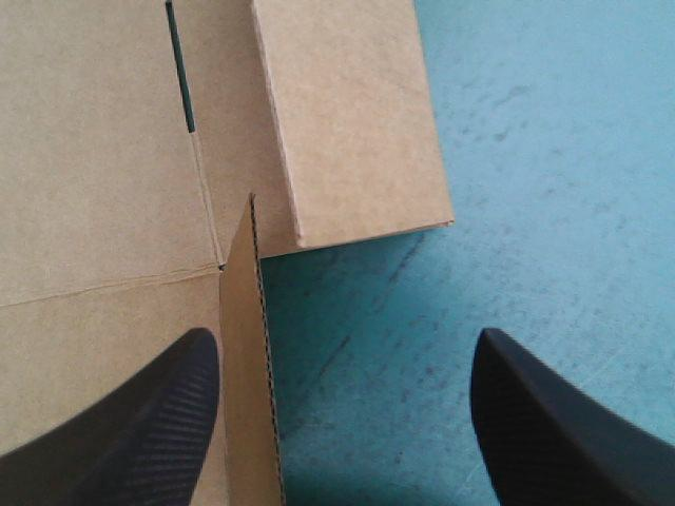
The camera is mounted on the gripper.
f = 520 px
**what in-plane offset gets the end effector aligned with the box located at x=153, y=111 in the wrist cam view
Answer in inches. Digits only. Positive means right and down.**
[-3.3, -1.6]

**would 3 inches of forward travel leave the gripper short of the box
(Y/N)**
Y

